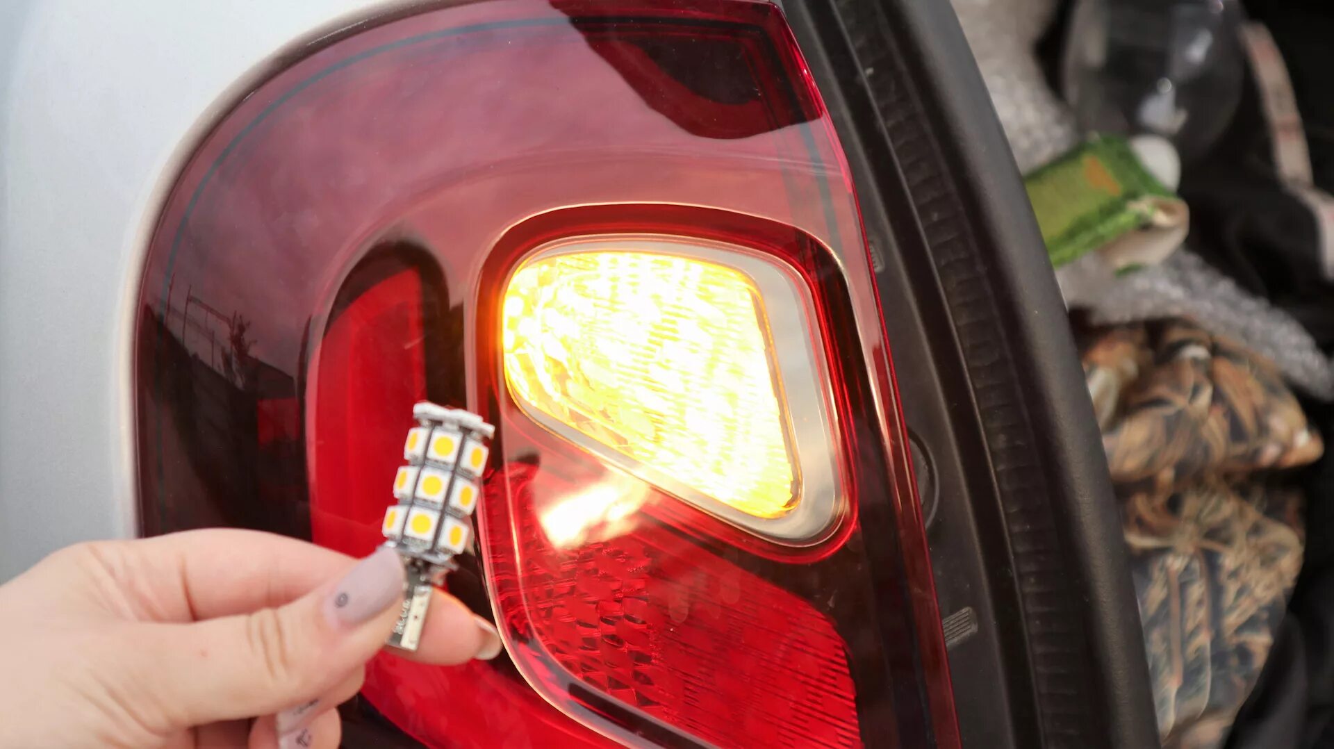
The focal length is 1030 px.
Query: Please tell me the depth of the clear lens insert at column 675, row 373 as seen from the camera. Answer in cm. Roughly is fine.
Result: 35 centimetres
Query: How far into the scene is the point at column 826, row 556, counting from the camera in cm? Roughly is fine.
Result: 36 centimetres
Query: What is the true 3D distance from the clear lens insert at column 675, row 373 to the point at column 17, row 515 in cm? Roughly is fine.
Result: 25 centimetres
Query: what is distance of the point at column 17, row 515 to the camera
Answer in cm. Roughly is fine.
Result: 38 centimetres
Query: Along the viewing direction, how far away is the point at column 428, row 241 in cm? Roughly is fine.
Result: 34 centimetres
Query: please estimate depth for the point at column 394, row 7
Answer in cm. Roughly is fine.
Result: 36 centimetres
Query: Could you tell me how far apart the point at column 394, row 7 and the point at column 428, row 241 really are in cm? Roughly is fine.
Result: 9 centimetres
